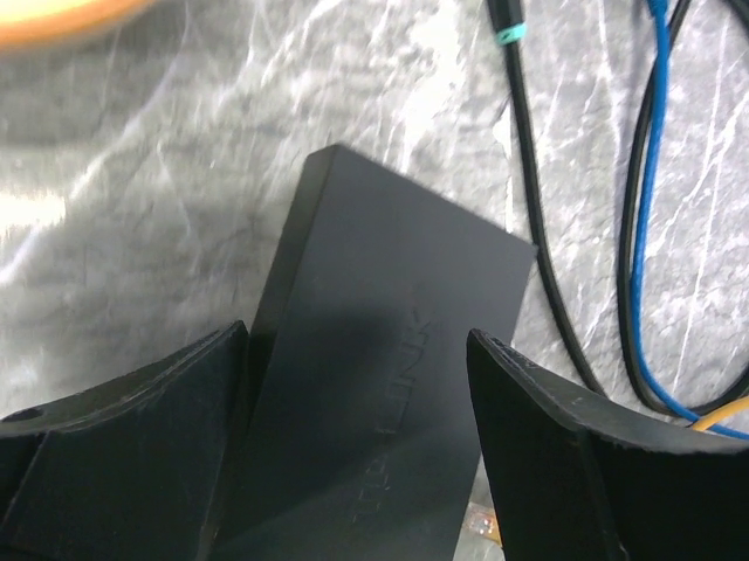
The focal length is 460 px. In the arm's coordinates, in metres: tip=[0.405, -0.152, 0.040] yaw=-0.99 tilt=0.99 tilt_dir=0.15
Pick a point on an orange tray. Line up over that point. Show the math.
Orange tray: pixel (29, 22)
Where the gripper would land: (354, 337)
Error right in the picture ~ -0.087 m
Error up in the picture ~ 0.082 m
Picture right, in the arm's axes = (cos(yaw), sin(yaw)) = (cos(-0.99), sin(-0.99)) = (0.549, -0.836)
Picture up, in the arm's axes = (-sin(yaw), cos(yaw)) = (0.836, 0.549)
Move = error right * picture right + error up * picture up = -0.087 * (0.549, -0.836) + 0.082 * (0.836, 0.549) = (0.021, 0.118) m
Target = tip + move = (0.405, -0.152) + (0.021, 0.118) = (0.426, -0.034) m
Length of the move = sqrt(0.021**2 + 0.118**2) = 0.120 m
Lined up before the move (within 0.02 m)? 0.120 >= 0.02, so no
